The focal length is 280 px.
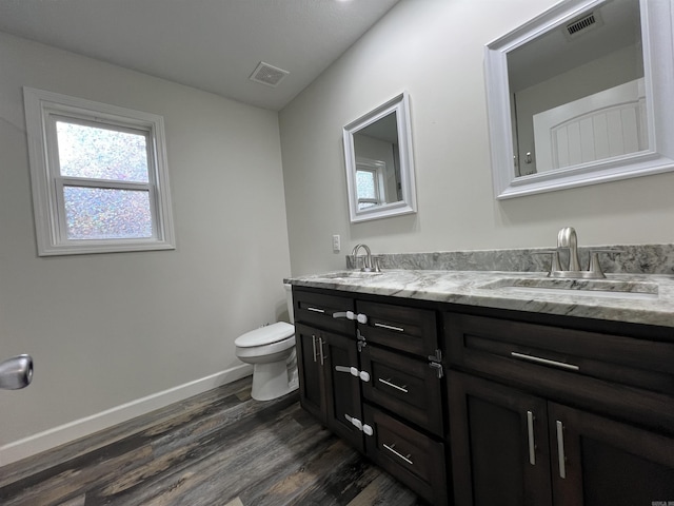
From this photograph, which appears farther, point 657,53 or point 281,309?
point 281,309

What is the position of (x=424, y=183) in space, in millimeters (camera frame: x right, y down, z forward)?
(497, -390, 1563)

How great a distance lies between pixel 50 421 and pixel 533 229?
9.30 ft

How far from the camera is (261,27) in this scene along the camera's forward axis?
5.58ft

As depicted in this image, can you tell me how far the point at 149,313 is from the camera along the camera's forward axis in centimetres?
200

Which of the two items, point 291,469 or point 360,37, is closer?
point 291,469

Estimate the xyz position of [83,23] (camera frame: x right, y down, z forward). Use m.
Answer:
(-1.43, -1.29, 1.56)

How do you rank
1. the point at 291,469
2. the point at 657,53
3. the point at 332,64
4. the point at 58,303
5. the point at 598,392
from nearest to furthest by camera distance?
the point at 598,392 < the point at 657,53 < the point at 291,469 < the point at 58,303 < the point at 332,64

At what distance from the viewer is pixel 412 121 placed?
159 centimetres

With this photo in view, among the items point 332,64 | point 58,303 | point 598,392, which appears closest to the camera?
point 598,392

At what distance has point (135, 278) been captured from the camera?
1953 mm

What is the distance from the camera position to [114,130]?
1.97 metres

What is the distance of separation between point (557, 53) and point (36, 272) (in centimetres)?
286

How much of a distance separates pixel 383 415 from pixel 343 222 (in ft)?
4.38

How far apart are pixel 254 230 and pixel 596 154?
229 cm

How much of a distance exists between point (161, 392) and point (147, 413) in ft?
0.47

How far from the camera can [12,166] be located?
1.58 meters

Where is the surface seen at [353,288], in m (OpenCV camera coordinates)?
(0.07, 0.16, 1.22)

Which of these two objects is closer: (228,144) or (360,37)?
(360,37)

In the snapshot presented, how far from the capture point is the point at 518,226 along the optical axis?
4.05 feet

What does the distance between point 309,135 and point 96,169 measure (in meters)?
1.55

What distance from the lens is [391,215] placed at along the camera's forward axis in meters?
1.74

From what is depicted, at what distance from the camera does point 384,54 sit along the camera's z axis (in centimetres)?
170
